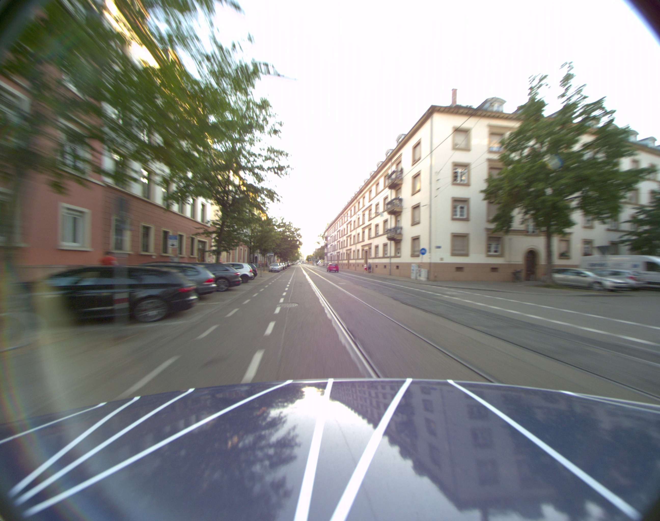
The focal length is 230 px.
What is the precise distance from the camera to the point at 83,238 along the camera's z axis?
10.5m

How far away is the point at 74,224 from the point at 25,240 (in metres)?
2.48

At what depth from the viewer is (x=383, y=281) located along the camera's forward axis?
2009 cm

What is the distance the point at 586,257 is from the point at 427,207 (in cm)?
1374

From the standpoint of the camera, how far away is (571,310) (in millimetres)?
8862

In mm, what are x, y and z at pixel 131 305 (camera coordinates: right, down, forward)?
(-4918, 1044, 5705)

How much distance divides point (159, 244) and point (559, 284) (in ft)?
94.8

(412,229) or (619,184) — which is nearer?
(619,184)

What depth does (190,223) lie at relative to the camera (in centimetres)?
2054

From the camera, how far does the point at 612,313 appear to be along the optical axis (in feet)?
27.4

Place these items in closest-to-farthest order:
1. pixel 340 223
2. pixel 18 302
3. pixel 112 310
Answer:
pixel 18 302 → pixel 112 310 → pixel 340 223

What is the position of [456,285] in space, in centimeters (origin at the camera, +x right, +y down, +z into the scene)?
(957, 169, 1773)

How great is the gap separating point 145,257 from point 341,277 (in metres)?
16.3

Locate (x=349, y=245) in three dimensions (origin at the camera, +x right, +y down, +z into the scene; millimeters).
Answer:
(4176, -4192, 54286)

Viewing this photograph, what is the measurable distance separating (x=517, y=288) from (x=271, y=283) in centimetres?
1786

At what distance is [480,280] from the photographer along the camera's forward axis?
68.3ft

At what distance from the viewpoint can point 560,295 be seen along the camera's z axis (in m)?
13.6

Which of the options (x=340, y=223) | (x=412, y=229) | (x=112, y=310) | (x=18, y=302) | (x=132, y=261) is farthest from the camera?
(x=340, y=223)

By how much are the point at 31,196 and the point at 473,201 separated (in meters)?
26.8

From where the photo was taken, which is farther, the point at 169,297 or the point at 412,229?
the point at 412,229

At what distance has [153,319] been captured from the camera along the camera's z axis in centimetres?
594

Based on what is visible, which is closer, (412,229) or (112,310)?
(112,310)

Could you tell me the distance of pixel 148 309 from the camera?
614cm
